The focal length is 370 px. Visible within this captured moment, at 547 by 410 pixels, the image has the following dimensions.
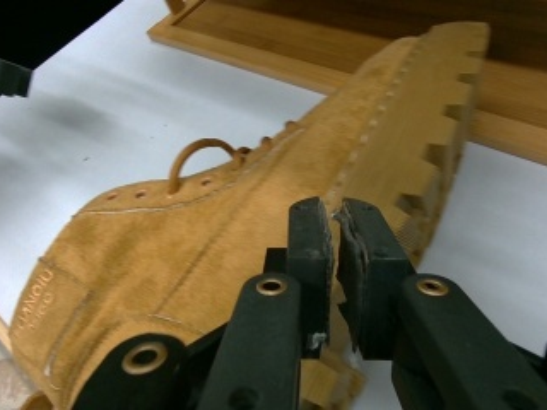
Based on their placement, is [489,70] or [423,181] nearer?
[423,181]

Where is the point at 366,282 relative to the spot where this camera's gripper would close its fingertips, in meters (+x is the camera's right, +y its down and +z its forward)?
(0.003, 0.009, -0.037)

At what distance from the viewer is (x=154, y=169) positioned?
0.316m

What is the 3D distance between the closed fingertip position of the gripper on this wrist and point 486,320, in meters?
0.057

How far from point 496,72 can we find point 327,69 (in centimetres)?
13.2

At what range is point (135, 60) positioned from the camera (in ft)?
1.362

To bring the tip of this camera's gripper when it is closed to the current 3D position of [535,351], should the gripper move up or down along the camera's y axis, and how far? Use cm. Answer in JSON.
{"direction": "down", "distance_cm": 6.6}

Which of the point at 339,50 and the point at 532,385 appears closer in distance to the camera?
the point at 532,385

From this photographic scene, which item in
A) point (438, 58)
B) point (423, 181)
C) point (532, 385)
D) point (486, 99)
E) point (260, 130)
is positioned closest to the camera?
point (532, 385)

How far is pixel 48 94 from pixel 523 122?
1.507 feet

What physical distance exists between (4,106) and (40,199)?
0.172 meters

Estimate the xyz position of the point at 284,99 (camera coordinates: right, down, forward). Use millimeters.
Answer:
(10, -91, 321)

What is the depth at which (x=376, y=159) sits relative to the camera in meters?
0.172

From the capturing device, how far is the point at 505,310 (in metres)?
0.187

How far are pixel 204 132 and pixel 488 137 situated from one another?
0.220 meters

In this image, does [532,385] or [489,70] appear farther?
[489,70]

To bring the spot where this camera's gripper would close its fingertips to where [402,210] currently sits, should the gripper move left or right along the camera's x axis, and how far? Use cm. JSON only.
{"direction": "right", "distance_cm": 3.9}

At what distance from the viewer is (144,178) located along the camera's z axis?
1.032 feet

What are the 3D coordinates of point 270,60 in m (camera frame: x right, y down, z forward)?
(-0.002, -0.132, 0.340)

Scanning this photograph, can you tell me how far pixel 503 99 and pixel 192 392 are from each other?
284 mm

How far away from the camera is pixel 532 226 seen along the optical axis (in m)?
0.204

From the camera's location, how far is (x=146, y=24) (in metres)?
0.453

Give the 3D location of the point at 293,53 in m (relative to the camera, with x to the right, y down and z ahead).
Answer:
(0.019, -0.142, 0.347)

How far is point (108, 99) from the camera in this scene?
38.7 cm

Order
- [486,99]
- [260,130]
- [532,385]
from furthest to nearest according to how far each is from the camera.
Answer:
1. [260,130]
2. [486,99]
3. [532,385]

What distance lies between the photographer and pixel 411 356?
70 millimetres
